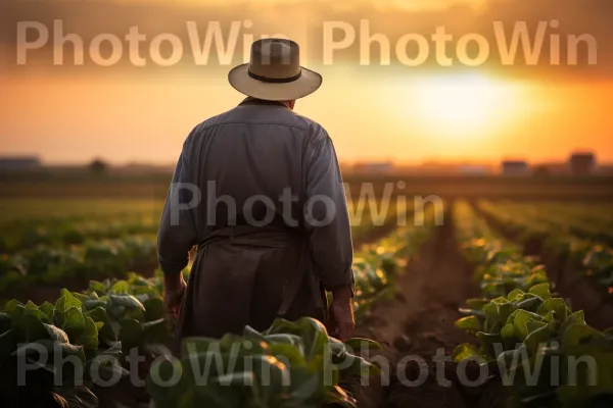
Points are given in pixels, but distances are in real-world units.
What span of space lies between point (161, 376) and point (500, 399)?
247cm

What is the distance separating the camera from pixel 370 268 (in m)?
9.59

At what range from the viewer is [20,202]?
51.8 meters

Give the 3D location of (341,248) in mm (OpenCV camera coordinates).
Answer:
(192, 242, 4320)

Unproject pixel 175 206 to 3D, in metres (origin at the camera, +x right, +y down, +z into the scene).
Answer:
(-0.74, 0.01, 4.49)

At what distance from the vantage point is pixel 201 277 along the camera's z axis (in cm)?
445

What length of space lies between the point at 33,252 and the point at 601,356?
472 inches

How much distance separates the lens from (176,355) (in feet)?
15.8

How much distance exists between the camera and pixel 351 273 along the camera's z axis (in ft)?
14.5

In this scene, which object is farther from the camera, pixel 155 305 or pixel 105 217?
pixel 105 217

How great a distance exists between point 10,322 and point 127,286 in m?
2.35

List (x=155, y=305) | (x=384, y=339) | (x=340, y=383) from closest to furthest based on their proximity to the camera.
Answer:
(x=340, y=383) → (x=155, y=305) → (x=384, y=339)

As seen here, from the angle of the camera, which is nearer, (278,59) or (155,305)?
(278,59)

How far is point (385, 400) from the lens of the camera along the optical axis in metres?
5.93

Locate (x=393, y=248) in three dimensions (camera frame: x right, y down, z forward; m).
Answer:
(1.60, 0.81, 14.55)

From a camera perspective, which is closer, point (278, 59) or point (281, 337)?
point (281, 337)

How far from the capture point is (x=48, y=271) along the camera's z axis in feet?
38.8

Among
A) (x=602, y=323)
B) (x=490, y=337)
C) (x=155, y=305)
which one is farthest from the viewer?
(x=602, y=323)

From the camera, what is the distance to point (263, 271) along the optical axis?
14.3 ft

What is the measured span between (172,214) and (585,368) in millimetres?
2322

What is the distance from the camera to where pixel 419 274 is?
53.2 feet

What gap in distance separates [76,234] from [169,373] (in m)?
18.0

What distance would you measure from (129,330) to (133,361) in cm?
36
